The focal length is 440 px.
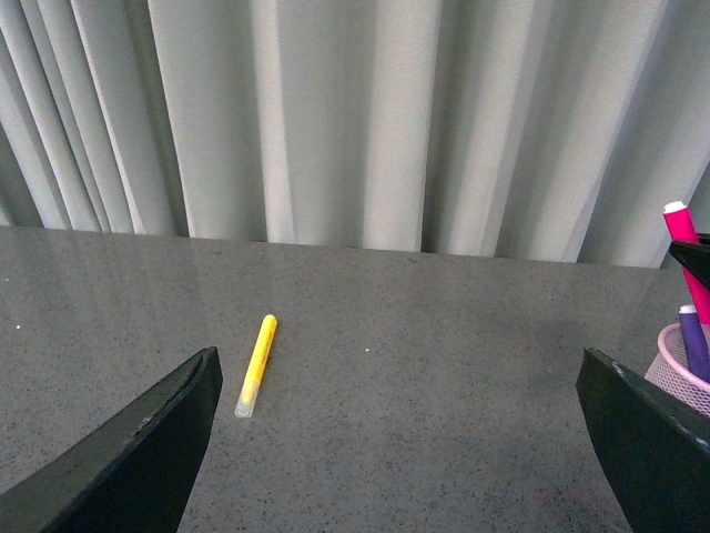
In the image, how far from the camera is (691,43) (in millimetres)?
537

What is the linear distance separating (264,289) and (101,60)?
1.093ft

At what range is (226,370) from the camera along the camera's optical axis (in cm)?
44.0

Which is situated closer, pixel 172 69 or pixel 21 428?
pixel 21 428

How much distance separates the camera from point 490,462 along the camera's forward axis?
36.4 cm

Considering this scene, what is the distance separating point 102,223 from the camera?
670 mm

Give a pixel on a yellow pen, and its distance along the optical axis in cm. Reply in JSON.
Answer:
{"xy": [256, 362], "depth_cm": 43.7}

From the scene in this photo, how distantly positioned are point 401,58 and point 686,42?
13.91 inches

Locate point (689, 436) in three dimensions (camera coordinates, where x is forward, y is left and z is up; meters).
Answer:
(0.070, -0.054, -0.026)

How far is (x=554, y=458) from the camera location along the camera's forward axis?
1.217ft

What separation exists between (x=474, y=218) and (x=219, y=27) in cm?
41.2

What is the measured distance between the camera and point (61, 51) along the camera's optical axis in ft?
1.685

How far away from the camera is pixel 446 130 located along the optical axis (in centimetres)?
60.6

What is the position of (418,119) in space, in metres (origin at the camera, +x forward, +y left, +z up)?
(0.559, -0.081, 0.194)

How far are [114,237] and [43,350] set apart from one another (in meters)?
0.256

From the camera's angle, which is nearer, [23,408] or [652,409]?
[652,409]

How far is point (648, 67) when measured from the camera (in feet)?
1.825

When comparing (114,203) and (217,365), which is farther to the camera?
(114,203)
